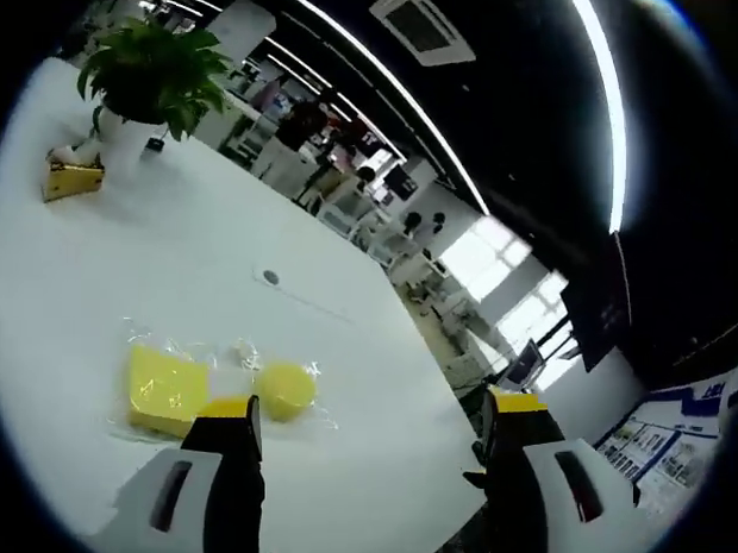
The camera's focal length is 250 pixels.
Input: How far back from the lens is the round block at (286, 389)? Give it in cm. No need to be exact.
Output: 29 cm
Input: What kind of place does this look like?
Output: An open-plan office
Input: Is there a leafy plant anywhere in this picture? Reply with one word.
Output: Yes
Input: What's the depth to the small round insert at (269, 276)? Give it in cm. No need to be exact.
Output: 52 cm
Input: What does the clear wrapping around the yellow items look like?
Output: Shiny and crinkled
